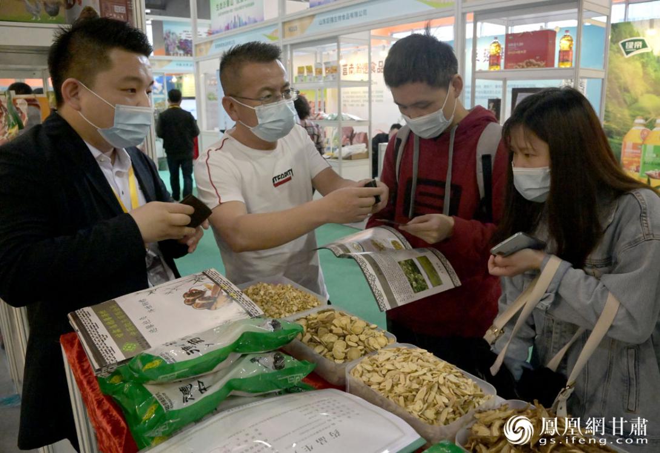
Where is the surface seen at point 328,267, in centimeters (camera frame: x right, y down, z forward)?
(-1, 43, 524)

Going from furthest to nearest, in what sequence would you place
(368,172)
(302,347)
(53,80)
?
(368,172), (53,80), (302,347)

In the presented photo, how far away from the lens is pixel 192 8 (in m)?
9.23

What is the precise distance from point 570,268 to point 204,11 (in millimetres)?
15614

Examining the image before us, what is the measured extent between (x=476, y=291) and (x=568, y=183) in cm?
58

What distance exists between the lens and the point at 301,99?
6.10m

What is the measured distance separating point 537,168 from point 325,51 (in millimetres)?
6407

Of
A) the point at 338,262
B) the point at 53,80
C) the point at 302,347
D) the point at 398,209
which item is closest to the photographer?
the point at 302,347

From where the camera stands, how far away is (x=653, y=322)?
1.16m

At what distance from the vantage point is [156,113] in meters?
13.1

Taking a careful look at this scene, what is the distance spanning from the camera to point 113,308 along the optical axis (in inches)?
44.3

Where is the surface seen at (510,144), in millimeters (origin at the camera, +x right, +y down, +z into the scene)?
(506, -232, 1394)

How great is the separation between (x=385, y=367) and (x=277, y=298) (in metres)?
0.47

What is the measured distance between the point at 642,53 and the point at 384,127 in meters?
3.60

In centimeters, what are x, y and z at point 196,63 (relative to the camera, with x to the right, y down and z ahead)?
(-261, -318, 968)

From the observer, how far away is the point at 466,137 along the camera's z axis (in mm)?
1678

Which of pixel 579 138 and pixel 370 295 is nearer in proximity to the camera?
pixel 579 138

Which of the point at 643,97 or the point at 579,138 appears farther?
the point at 643,97

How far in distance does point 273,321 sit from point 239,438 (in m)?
0.29

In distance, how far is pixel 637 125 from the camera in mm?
4512

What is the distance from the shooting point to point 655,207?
3.87 feet

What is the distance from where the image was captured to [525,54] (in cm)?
382

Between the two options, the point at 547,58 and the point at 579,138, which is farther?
the point at 547,58
